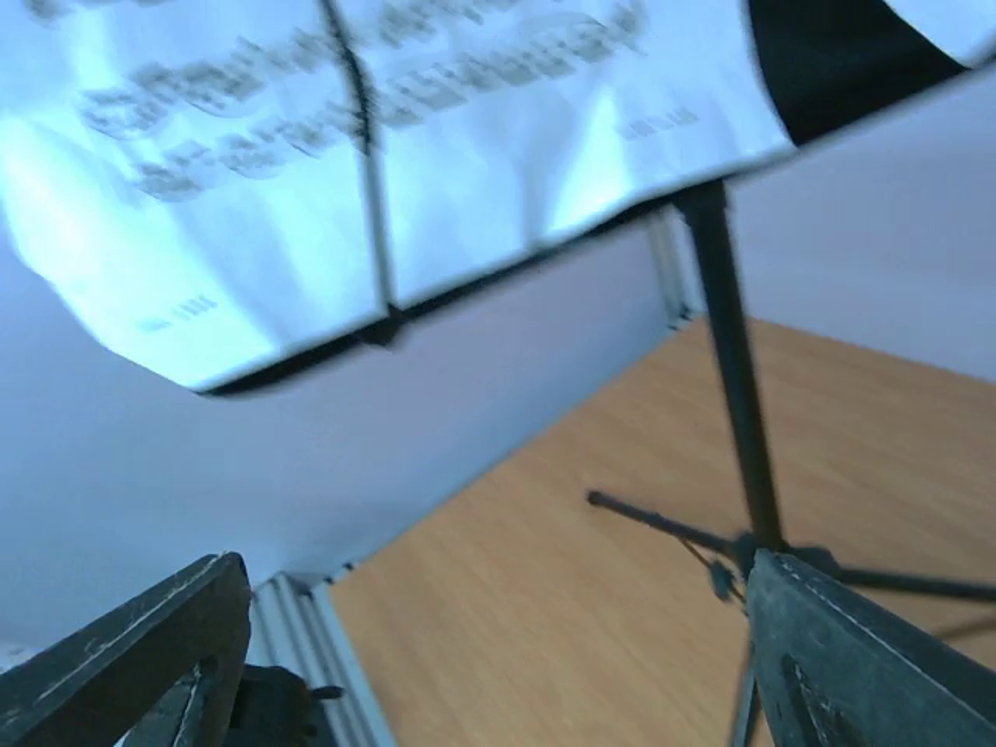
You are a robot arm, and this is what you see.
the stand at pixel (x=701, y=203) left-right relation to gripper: right
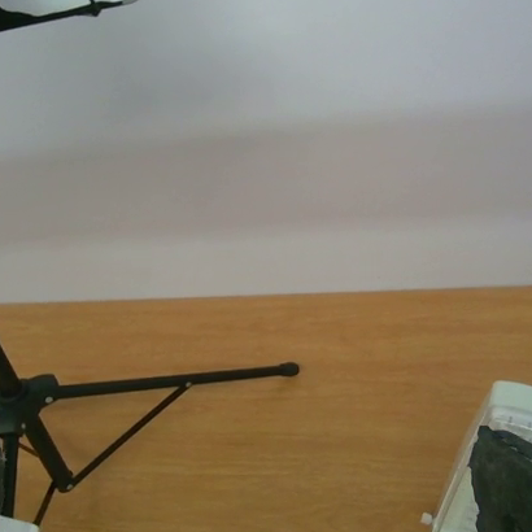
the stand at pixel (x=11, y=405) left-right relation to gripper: left
